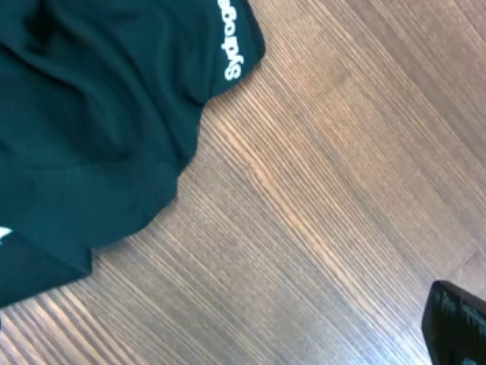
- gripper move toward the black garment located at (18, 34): Left: 8.7 centimeters, up: 3.1 centimeters, forward: 12.7 centimeters.
